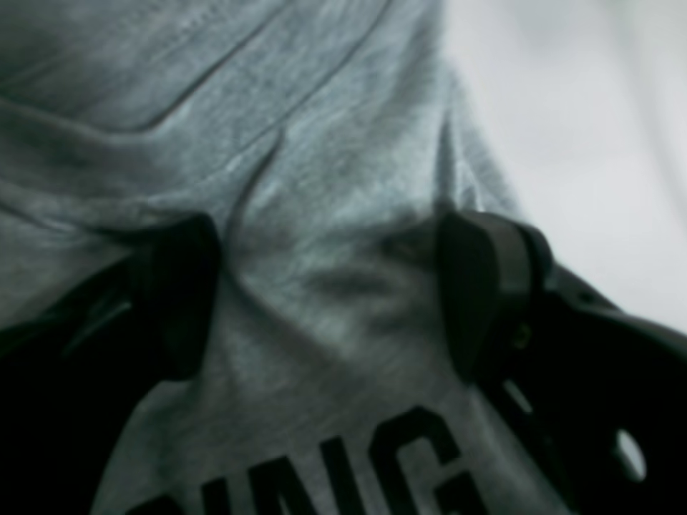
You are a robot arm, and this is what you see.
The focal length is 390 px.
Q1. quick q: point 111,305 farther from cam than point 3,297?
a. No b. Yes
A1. a

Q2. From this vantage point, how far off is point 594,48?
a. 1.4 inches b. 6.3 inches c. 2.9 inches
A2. b

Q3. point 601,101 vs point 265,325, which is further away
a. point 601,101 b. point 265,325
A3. a

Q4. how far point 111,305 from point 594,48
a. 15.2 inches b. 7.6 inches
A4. b

